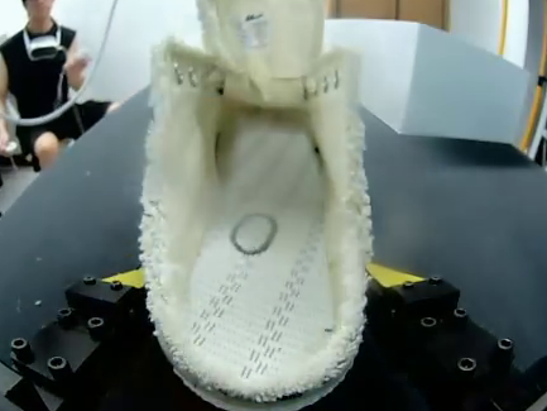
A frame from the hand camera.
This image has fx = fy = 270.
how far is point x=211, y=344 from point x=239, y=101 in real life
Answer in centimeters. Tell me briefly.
Measured point to point, point x=239, y=101 and point x=211, y=344 are 11.2 centimeters apart.
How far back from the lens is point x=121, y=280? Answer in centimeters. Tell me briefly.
Point x=121, y=280 sits 8.5 centimeters from the camera.
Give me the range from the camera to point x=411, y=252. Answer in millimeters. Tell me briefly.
The distance from the camera to point x=411, y=252 is 145 millimeters.
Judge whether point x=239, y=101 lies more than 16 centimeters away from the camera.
No.
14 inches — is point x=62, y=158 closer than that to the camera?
Yes.
